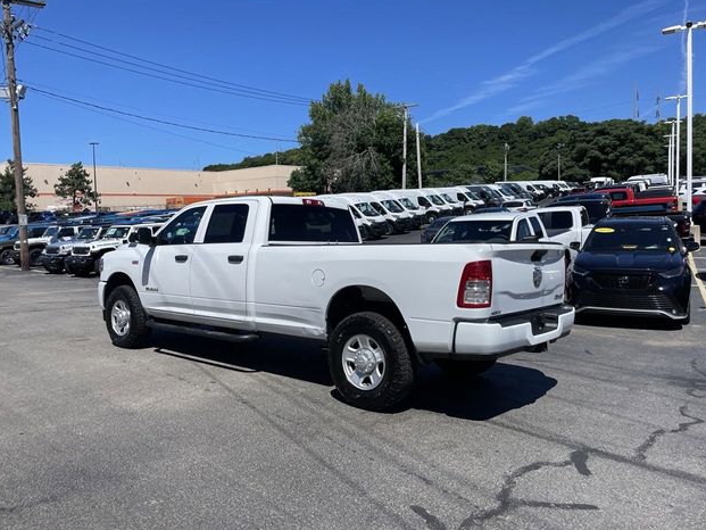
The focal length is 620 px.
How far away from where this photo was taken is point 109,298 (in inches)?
345

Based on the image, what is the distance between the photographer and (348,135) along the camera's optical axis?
2411 inches

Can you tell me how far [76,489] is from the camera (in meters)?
4.09

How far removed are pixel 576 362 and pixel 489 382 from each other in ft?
4.94

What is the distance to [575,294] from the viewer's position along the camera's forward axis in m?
9.80

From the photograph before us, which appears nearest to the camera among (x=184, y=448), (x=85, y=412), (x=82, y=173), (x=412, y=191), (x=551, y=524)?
(x=551, y=524)

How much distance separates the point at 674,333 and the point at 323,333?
590 centimetres

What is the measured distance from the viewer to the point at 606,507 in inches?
147

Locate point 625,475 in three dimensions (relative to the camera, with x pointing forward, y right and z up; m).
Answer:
(4.20, 1.83, -1.42)

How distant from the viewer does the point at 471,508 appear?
12.3 feet

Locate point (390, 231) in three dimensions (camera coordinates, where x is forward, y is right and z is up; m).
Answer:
(33.10, 1.99, 1.78)

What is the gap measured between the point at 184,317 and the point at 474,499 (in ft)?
15.7

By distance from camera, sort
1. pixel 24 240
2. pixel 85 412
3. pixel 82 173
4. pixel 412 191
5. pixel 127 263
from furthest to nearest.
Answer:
1. pixel 82 173
2. pixel 412 191
3. pixel 24 240
4. pixel 127 263
5. pixel 85 412

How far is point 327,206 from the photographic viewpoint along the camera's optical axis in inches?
303

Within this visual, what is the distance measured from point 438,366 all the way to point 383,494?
3469 mm

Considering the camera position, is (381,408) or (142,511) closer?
(142,511)

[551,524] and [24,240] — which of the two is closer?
[551,524]

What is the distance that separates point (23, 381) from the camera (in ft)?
22.7

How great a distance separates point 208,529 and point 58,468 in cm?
157

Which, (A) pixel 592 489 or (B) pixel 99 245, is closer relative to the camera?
(A) pixel 592 489

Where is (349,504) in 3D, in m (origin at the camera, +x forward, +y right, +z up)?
(3.82, -0.02, -1.46)

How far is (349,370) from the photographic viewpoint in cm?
573

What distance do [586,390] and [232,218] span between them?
14.0 feet
